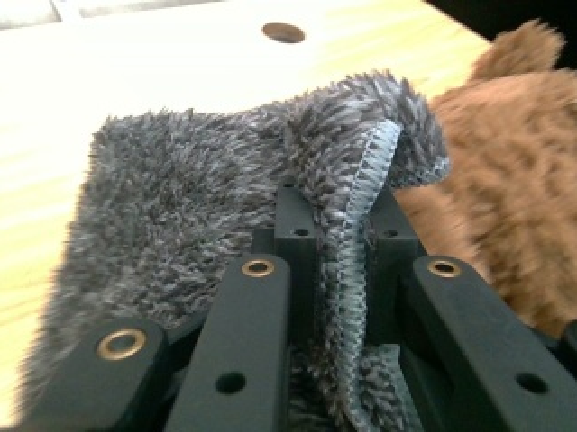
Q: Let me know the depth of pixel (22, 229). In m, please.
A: 0.237 metres
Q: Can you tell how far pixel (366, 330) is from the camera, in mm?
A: 89 millimetres
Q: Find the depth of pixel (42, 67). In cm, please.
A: 33.5 centimetres
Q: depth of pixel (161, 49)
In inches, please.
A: 14.8 inches
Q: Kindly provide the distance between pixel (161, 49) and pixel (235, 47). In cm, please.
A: 7.1 centimetres
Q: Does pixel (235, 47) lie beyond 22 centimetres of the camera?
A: Yep
